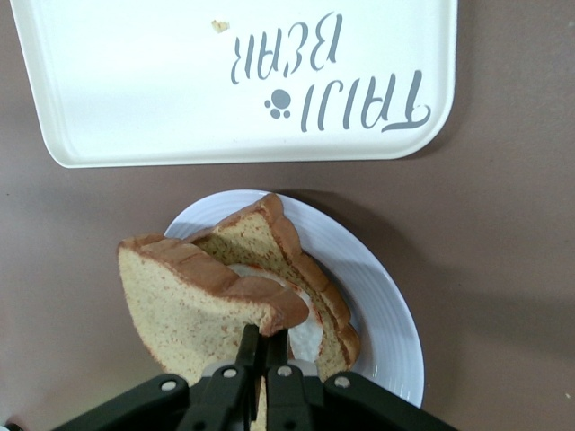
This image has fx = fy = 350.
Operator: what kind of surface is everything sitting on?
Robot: it's all on a plain, smooth brownish-grey surface.
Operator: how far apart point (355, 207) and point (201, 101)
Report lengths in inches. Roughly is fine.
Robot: 6
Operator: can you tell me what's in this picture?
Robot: a black gripper is at a slice of bread over a white plate that holds another slice with something white between them, and a white tray with upside-down lettering and a paw print sits behind it.
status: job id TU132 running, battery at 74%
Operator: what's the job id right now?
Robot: the job id is TU132.
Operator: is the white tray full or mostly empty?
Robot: it's mostly empty, with just a small yellowish crumb or scrap on it.
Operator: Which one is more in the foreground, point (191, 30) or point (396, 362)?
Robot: point (396, 362)
